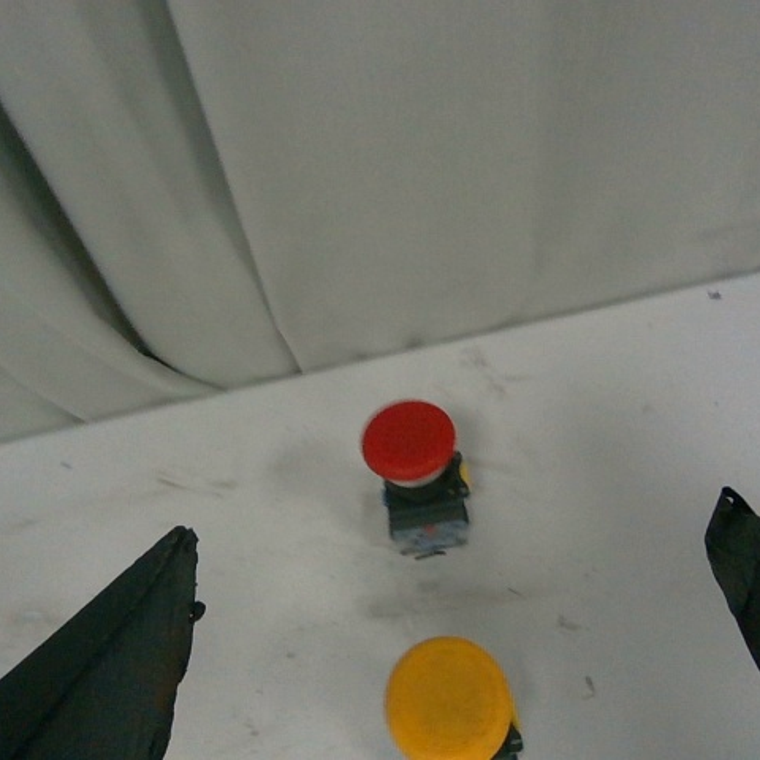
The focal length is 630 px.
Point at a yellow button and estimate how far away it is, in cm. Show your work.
Position in the image: (450, 694)
Edges: (385, 698), (512, 698)
Span in pixels = 512 - 385 = 127 px
Physical span ≈ 3.8 cm
Distance = focal length × physical span / span in pixels = 630 × 3.8 / 127 = 18.9 cm
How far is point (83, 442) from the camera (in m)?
0.38
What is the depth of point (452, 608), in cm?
27.8
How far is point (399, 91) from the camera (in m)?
0.23
